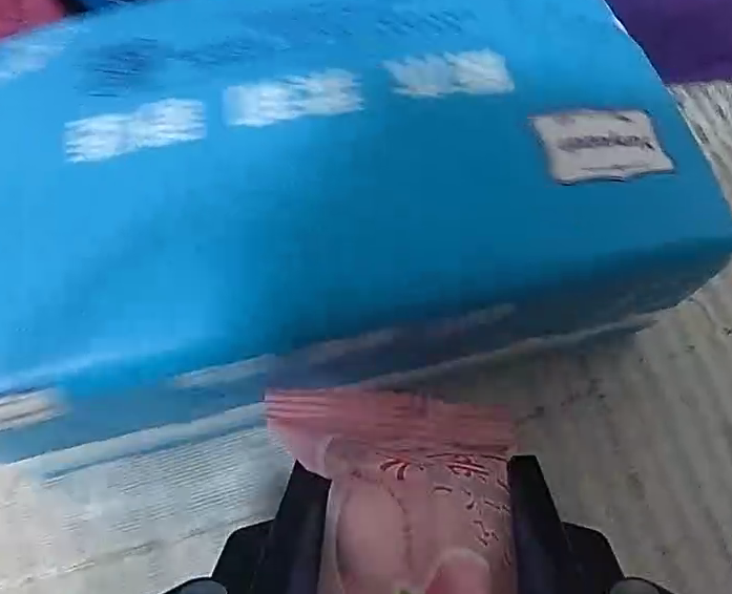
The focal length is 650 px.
Quick one: depth of pixel (714, 54)?
18.9 cm
need distance pixel (714, 54) to pixel (532, 3)
10.9 cm
How long would a straight line from pixel (250, 578) to pixel (714, 474) be?
11.8 cm
pixel (130, 310) vs pixel (532, 3), which is further away
pixel (532, 3)
I'd like to know the distance between pixel (648, 249) and pixel (593, 236).
1.1 cm
Guess how far pixel (250, 578) is from the lens.
8.3 cm
